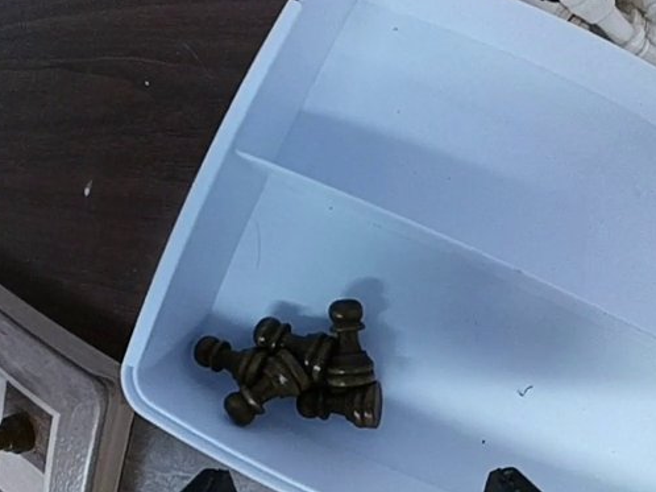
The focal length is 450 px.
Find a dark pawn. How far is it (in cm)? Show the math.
Location: (358, 405)
Edges: (297, 405), (381, 405)
Span in pixels = 381 - 297 = 84 px
Physical span: about 2.8 cm
Depth = focal length * physical span / span in pixels = 450 * 2.8 / 84 = 15.0 cm
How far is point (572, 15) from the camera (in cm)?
13.0
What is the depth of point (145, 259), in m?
0.166
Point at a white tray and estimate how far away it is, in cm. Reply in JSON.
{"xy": [539, 214], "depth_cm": 14.4}
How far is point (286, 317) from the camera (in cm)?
15.3
